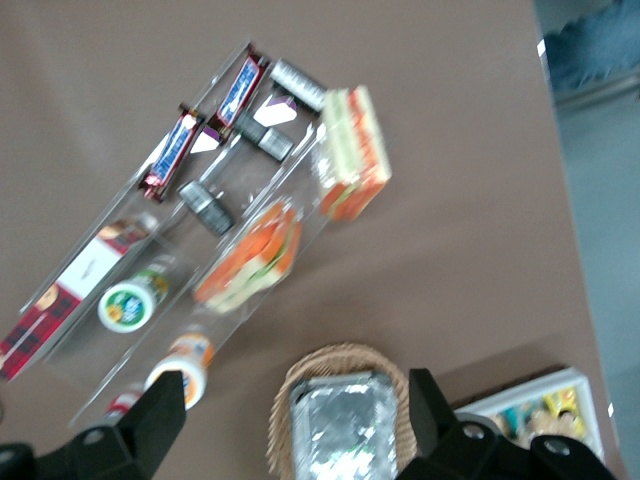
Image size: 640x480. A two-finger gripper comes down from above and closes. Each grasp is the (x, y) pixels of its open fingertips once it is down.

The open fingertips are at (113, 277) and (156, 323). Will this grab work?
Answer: Yes

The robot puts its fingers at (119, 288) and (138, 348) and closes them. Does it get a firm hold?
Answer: No

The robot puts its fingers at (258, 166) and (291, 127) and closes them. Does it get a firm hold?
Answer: Yes

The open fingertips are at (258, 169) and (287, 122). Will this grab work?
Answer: Yes

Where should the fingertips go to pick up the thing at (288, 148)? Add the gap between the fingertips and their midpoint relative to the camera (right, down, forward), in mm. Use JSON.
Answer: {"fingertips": [[253, 156], [275, 122]], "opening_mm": 50, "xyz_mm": [-74, -125, 479]}

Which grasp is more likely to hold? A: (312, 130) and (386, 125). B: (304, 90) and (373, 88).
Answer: A

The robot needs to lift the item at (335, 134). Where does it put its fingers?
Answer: [[313, 157], [399, 161]]

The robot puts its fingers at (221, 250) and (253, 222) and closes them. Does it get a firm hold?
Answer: No

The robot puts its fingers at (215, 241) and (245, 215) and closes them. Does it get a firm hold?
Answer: No

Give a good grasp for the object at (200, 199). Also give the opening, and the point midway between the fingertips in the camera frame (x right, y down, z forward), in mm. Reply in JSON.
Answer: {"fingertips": [[195, 220], [226, 193]], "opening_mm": 51, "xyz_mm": [-142, -42, 481]}

